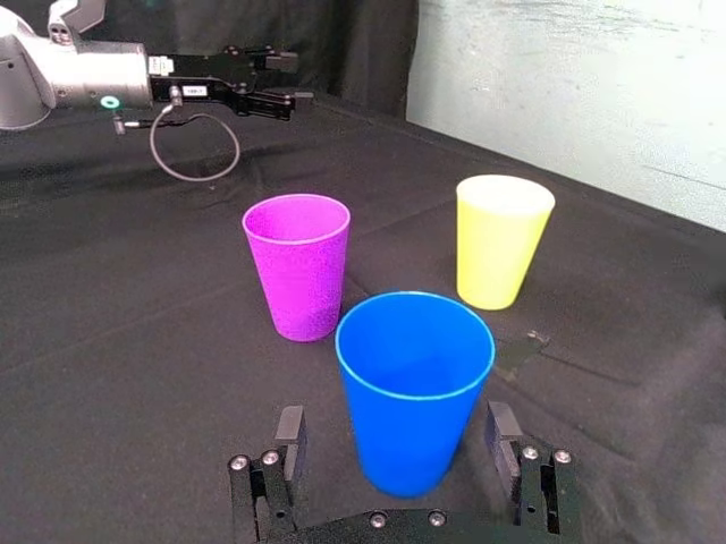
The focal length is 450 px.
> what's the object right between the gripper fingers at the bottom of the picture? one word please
cup
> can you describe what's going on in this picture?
a few brightly coloured cups stand upright on a dark cloth, with the black gripper fingers of the camera's own robot on either side of the nearest one. another robot arm with a black gripper and a looping cable reaches in from the top left. a pale surface fills the upper right.
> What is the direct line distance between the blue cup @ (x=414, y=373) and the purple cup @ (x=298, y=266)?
About 8.7 cm apart.
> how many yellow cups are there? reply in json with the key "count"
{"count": 1}
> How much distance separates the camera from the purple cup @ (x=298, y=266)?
25.2 cm.
